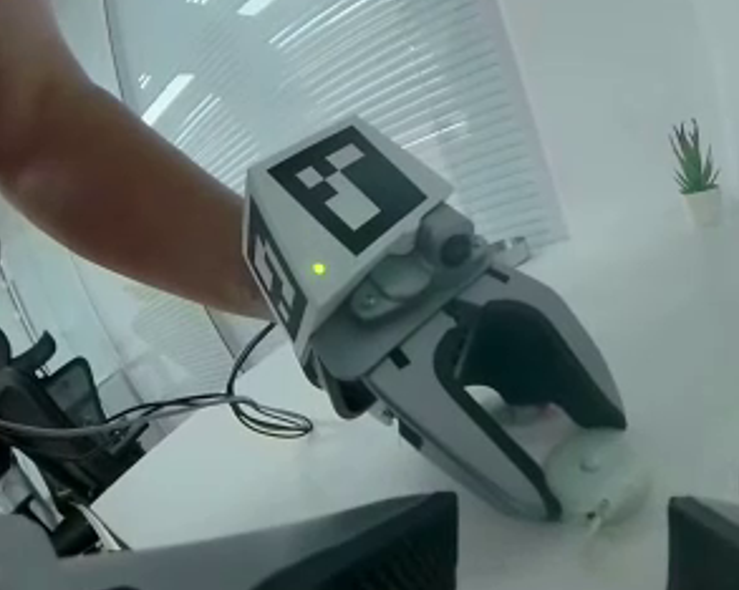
Ranking the surface at [377, 107] and the surface at [689, 465] by distance from the camera, which comes out farther? Tell me briefly.

The surface at [377, 107], by depth.

How far is the surface at [732, 366] from the surface at [432, 69] in centimeters? Tell me briefly.

66.7 centimetres

how far apart the surface at [301, 94] and the surface at [377, 107]
Measure in centimeters. Tell me briefly.

Roughly 18.5 centimetres in a straight line.

what's the real distance the surface at [689, 465] to the surface at [339, 291]
Measure in centimeters. Tell me briefly.

About 19.5 centimetres.

What is the depth value of the surface at [301, 94] in centimeters? Tell me briefly.

Close to 80.3 centimetres.

For this image, determine the depth of the surface at [664, 160]. Measure in centimeters. Tell me briefly.

The camera is 44.4 centimetres from the surface at [664, 160].

